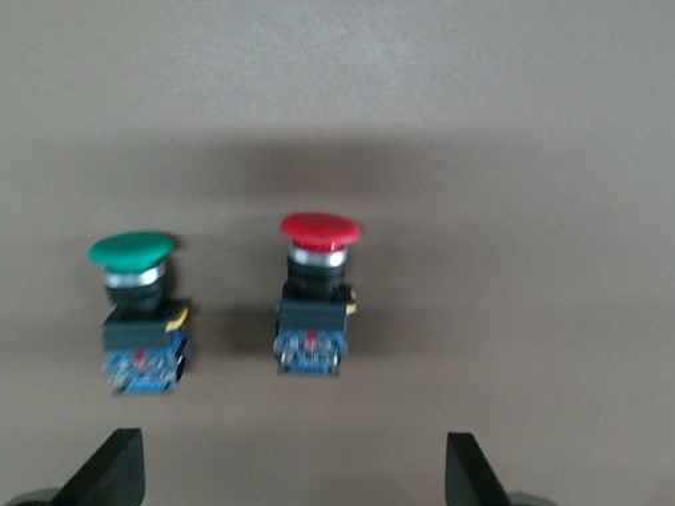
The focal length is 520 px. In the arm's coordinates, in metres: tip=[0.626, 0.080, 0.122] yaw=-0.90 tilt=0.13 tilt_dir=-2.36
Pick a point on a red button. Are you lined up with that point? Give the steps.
Red button: at (320, 289)
Where the gripper would land: (306, 332)
Gap right in the image ~ 0.007 m
Gap up in the image ~ 0.021 m
Image right, in the arm's axes = (cos(yaw), sin(yaw)) = (cos(-0.90), sin(-0.90)) = (0.622, -0.783)
Image up, in the arm's axes = (-sin(yaw), cos(yaw)) = (0.783, 0.622)
Move = gap right * image right + gap up * image up = 0.007 * (0.622, -0.783) + 0.021 * (0.783, 0.622) = (0.021, 0.008) m
Goal = tip + move = (0.626, 0.080) + (0.021, 0.008) = (0.647, 0.088) m
Distance to move = sqrt(0.021**2 + 0.008**2) = 0.022 m
Lined up (within 0.02 m)? 0.022 >= 0.02, so no
